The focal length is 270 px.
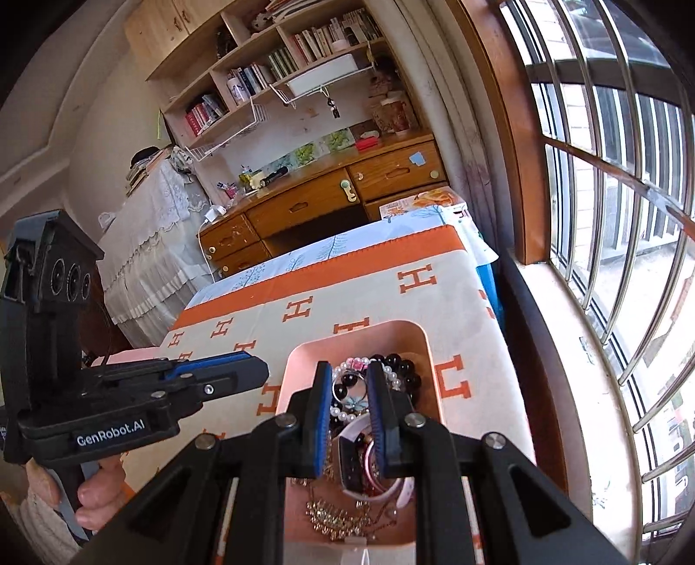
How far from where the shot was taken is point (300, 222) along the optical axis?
3.509 feet

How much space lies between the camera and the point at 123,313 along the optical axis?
160.1 cm

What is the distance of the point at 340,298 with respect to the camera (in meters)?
0.36

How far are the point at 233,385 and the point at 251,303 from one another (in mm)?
356

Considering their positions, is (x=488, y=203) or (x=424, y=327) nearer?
(x=424, y=327)

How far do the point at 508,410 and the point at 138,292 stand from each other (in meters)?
1.98

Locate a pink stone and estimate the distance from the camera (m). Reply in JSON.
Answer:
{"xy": [357, 364], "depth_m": 0.237}

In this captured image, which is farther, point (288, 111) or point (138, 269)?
point (138, 269)

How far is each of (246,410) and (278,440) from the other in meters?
0.24

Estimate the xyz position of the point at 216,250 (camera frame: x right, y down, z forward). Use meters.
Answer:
(-0.661, -0.249, 1.206)

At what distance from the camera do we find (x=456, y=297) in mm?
273

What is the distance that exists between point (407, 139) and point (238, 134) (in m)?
0.83

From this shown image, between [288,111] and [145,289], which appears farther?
[145,289]

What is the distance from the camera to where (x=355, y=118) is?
1176mm

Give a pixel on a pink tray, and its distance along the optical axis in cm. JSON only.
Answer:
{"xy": [419, 333], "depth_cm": 21.0}

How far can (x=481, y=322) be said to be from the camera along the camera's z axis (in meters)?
0.23

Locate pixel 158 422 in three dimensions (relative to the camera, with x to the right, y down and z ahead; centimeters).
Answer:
(-7.3, 4.7, 7.5)

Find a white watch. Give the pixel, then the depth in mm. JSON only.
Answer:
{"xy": [354, 472], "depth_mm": 151}

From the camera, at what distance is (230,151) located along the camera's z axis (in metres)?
1.35

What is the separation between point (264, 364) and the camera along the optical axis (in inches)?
5.85
